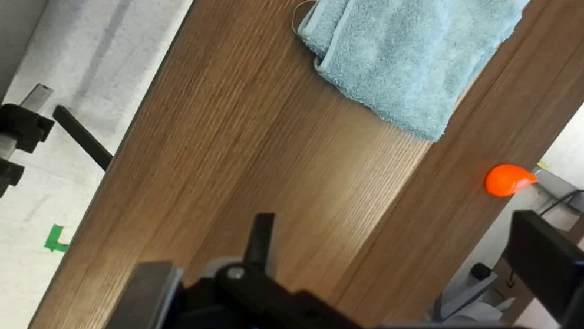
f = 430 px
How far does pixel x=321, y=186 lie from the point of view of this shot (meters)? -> 0.452 meters
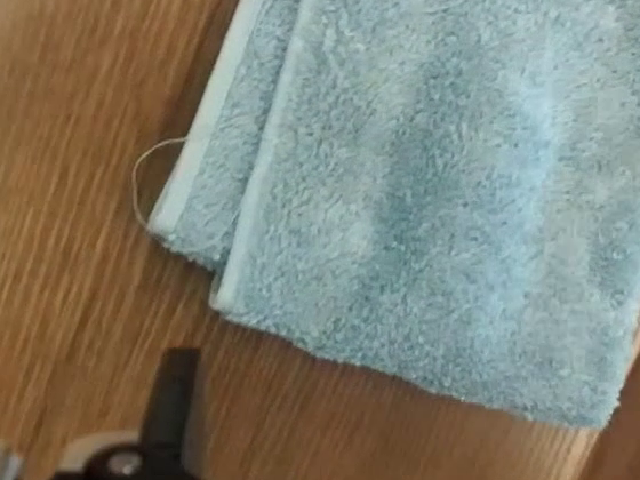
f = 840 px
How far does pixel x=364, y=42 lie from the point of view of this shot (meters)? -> 0.283 meters
